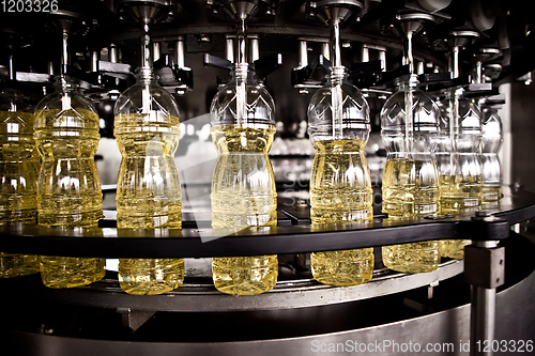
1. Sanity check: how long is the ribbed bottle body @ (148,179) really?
26.9 centimeters
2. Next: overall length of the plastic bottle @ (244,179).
27.6 centimeters
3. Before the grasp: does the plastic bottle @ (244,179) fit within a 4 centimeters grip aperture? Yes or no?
no
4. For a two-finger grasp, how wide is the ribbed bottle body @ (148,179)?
7.1 centimeters
